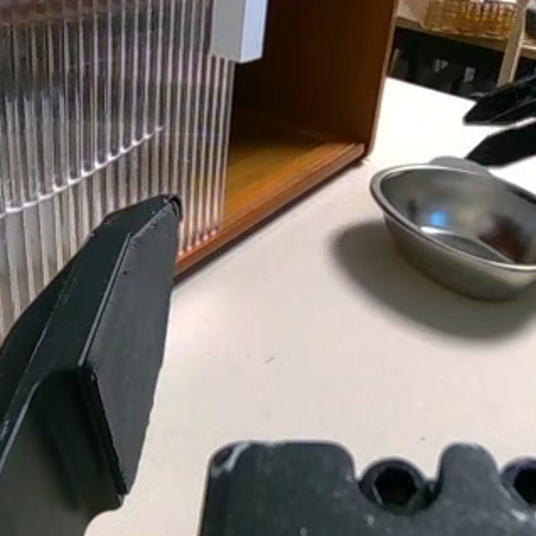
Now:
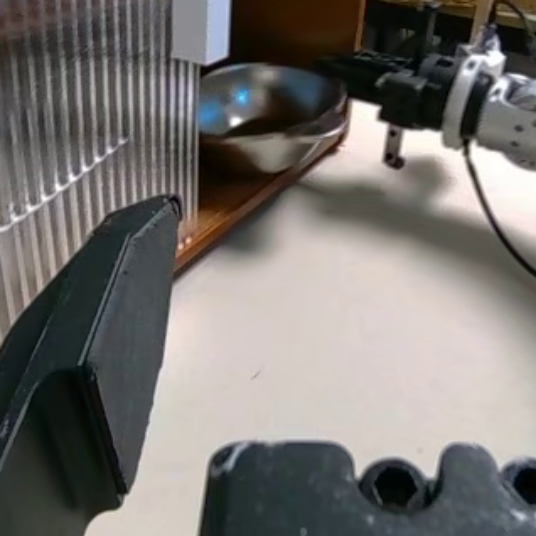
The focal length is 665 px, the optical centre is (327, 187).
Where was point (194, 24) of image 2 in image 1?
[232, 24]
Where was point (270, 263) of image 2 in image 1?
[291, 260]
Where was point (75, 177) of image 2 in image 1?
[112, 157]
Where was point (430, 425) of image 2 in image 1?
[437, 424]
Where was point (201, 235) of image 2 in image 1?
[226, 228]
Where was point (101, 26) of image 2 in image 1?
[147, 19]
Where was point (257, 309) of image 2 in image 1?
[273, 304]
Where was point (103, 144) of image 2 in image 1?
[141, 129]
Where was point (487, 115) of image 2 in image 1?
moved
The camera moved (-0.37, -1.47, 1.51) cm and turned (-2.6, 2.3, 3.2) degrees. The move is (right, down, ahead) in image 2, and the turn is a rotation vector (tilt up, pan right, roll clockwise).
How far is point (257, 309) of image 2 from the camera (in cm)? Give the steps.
In image 1: (273, 304)
Lens distortion: small
Without the rotation = (273, 304) rotated by (2.6, -2.3, -3.2) degrees = (252, 277)
Shift in y = 277 - 309 = -32 px
Pixels from centre = 277 - 187 = 90 px
Depth = (focal length * move down - pixels from centre * move ahead) / shift = (665 * (-1.47) - 90 * 1.51) / (-32) = (-977.55 - 135.9) / (-32) = -1113.45 / (-32) = 34.8 cm
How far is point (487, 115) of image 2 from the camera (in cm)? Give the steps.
In image 1: it moved, so can't triangulate
Estimated depth: about 45.3 cm
